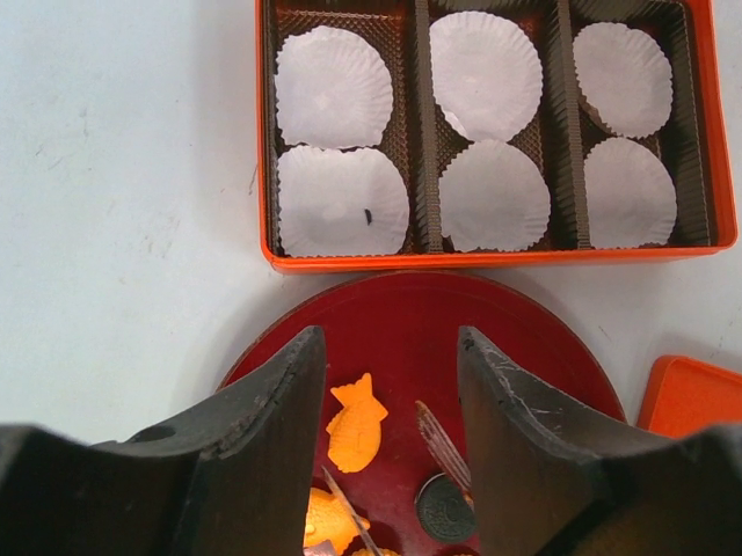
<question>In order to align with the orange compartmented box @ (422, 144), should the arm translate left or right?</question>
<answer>right</answer>
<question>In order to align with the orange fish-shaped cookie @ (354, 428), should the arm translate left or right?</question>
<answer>left</answer>
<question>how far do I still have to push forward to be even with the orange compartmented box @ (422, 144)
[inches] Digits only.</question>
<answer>7.7</answer>
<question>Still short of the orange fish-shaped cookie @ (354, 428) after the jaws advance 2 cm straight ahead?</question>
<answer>Yep</answer>
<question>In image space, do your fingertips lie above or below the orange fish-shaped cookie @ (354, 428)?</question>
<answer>Above</answer>
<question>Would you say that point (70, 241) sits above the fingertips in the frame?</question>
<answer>Yep</answer>
